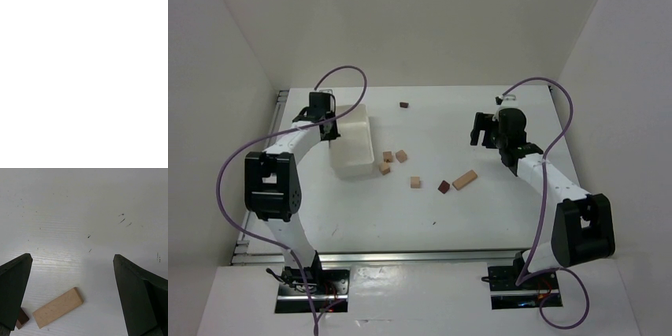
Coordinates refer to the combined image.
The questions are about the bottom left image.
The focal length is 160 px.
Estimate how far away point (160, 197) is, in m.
0.286
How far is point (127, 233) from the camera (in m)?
0.287
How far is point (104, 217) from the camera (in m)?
0.298
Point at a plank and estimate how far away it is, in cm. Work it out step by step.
Position in the image: (58, 306)
Opposite edges: (35, 321), (81, 294)
Apparent span = √((81 − 35)² + (321 − 294)²) = 53 px
Physical span ≈ 9.3 cm
Depth = focal length × physical span / apparent span = 160 × 9.3 / 53 = 28.1 cm
